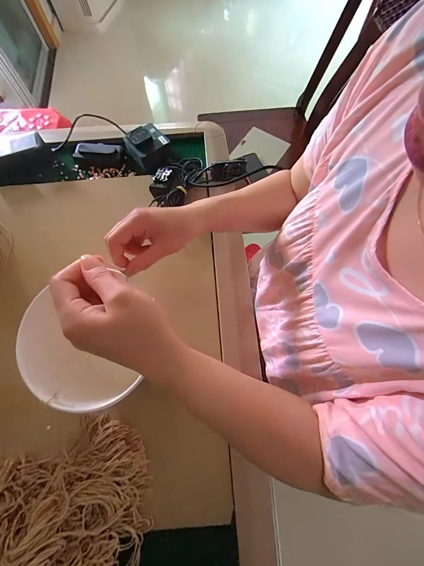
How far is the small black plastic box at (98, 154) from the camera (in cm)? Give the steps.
Endpoints: (72, 155), (124, 156)
Real size ≈ 11.2 cm
Size in the image = √((124 - 72)² + (156 - 155)²) = 52 px
Focal length ≈ 270 px
Distance = focal length × real size / size in the image = 270 × 11.2 / 52 = 58.2 cm
